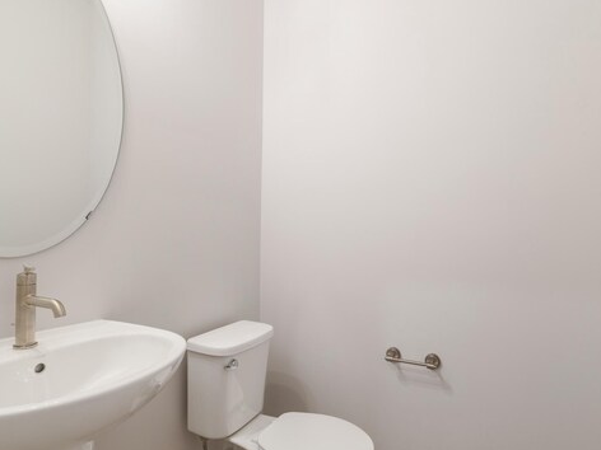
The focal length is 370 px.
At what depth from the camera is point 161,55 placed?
1.32m

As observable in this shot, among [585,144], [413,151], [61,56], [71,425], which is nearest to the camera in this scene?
[71,425]

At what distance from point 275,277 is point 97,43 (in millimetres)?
1198

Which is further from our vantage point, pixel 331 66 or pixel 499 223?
pixel 331 66

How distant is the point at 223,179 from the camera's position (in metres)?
1.62

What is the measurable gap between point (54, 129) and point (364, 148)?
115 cm

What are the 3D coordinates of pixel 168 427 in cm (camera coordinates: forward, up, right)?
(134, -73, -47)

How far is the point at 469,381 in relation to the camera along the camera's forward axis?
1.46 m

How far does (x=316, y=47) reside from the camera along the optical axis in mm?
1763

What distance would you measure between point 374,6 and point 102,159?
4.25ft

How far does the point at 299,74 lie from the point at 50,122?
44.6 inches

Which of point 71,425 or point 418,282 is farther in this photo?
point 418,282

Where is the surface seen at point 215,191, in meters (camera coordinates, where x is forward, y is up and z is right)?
(1.58, 0.14, -0.36)

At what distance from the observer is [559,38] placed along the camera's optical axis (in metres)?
1.32

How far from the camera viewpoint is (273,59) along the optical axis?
6.16 ft

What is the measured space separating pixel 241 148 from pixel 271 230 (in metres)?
0.43

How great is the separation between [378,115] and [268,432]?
4.42ft

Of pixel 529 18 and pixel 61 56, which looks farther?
pixel 529 18

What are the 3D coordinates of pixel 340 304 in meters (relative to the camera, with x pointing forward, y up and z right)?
(1.70, -0.37, 0.19)

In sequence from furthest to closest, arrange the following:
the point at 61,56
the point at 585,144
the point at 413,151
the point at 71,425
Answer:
the point at 413,151
the point at 585,144
the point at 61,56
the point at 71,425

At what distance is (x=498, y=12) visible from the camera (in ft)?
4.64

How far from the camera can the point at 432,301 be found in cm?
152

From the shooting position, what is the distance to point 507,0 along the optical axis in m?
1.40
